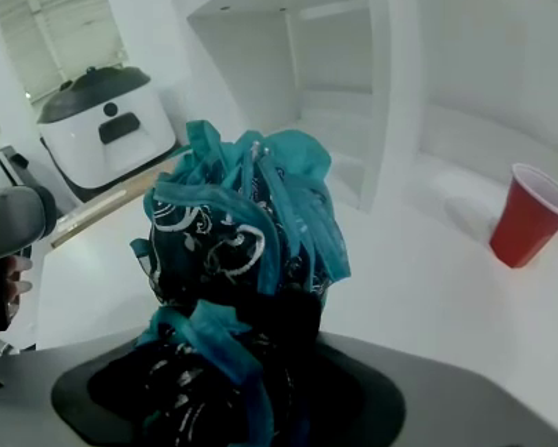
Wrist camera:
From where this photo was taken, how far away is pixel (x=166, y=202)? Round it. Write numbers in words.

Eight centimetres.

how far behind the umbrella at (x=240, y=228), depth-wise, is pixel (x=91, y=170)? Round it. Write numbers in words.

Fifty-one centimetres.

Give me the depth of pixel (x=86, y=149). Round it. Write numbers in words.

Fifty-five centimetres.

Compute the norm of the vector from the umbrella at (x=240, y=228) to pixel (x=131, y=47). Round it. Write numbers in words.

One hundred fifty-six centimetres.

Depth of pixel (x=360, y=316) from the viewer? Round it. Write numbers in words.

Sixteen centimetres.

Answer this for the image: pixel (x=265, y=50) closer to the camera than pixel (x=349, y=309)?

No.

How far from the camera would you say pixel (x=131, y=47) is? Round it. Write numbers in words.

Eighty-four centimetres.

